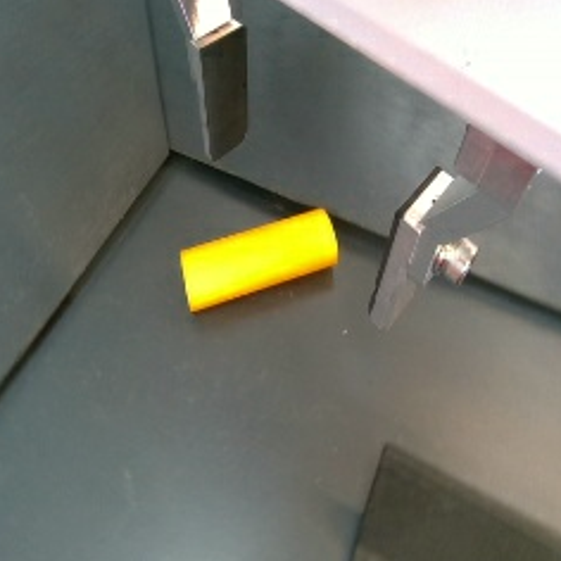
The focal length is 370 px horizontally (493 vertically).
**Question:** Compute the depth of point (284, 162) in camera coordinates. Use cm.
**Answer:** approx. 27.7 cm

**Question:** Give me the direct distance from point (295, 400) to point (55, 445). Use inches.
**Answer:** approx. 5.3 in

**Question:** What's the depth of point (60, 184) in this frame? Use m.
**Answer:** approx. 0.241 m

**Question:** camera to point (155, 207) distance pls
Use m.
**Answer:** approx. 0.285 m

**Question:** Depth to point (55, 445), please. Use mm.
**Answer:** approx. 200 mm

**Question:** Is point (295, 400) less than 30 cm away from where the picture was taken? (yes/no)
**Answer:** yes

